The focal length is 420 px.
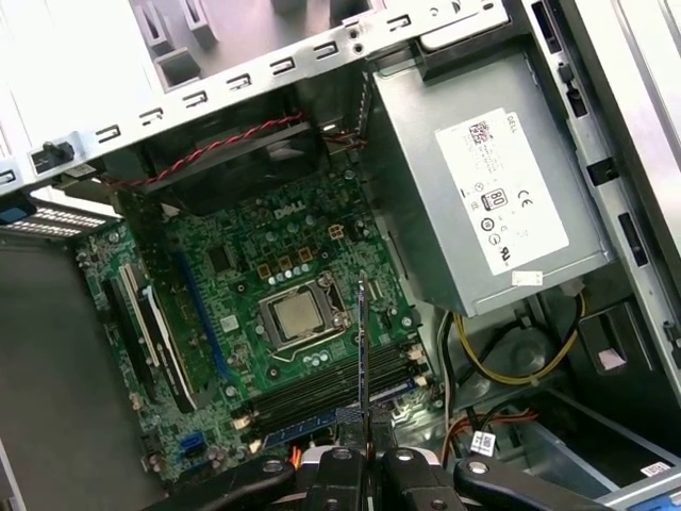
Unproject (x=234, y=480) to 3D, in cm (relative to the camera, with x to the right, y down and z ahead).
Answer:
(-2.5, 5.2, 9.9)

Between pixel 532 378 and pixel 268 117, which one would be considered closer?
pixel 268 117

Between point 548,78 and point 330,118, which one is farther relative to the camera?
point 330,118

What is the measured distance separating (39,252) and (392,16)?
0.978 feet

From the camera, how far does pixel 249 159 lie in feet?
0.792

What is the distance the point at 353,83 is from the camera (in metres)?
0.239

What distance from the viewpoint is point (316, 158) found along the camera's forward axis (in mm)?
274

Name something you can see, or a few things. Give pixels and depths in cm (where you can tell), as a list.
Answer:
- stick [362,351]
- processor socket [296,314]: 34.5 cm
- power supply [488,202]: 21.2 cm

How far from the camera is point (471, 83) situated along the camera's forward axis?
214 millimetres

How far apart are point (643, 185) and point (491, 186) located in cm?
6.8

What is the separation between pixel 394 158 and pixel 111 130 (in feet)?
0.471

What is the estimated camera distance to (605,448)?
0.249 metres

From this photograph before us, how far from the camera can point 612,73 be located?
0.196 meters

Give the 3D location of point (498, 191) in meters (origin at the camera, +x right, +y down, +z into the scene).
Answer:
(0.081, -0.035, 0.212)

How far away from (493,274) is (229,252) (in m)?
0.220

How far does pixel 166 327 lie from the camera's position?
0.915 feet

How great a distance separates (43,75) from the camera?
37.0cm

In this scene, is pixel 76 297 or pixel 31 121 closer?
pixel 76 297
